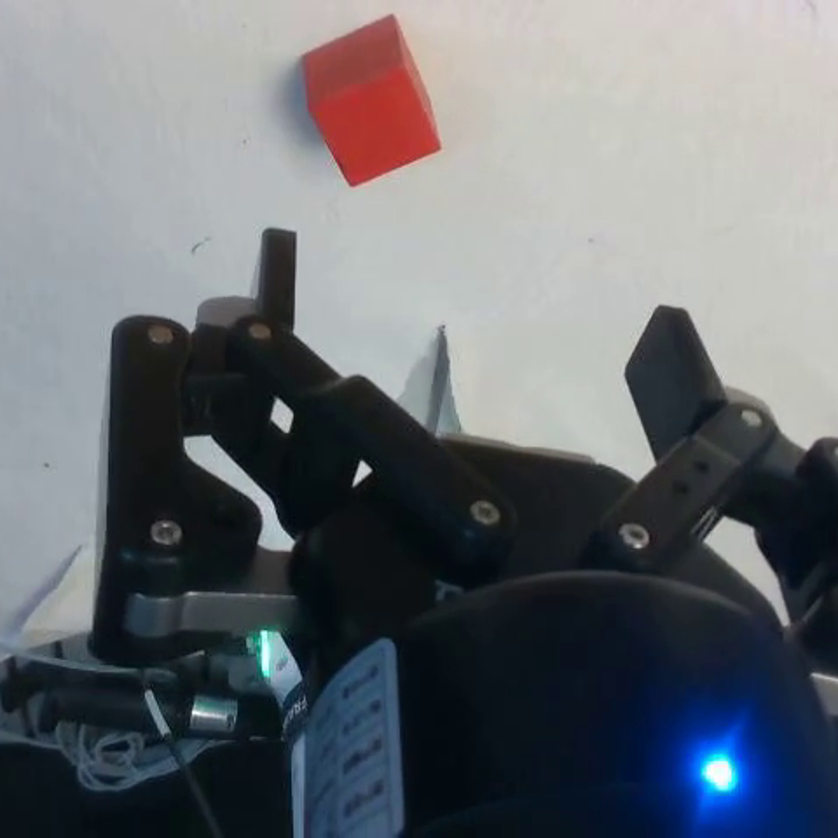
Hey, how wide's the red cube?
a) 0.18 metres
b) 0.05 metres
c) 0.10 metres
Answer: b
